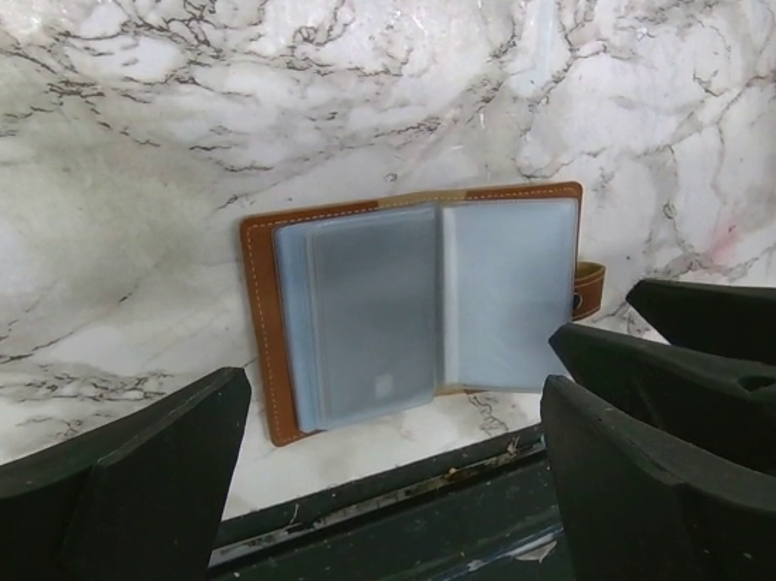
the brown card holder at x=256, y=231 horizontal offset from tool tip = 5.3 cm to the left
forward distance from the gripper tips along the gripper's axis to the brown card holder = 8.1 cm
